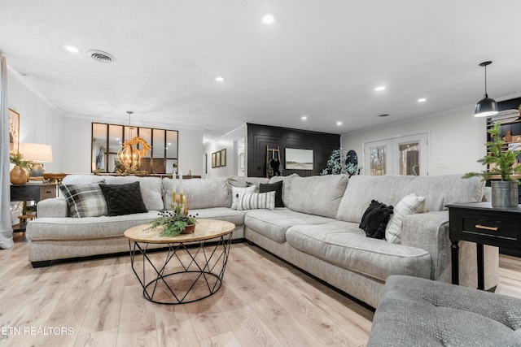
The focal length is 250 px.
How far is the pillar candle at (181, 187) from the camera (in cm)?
195.2
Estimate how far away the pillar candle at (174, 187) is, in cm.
194.2
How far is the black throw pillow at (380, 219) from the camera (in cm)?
189.6
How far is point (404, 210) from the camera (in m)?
1.800
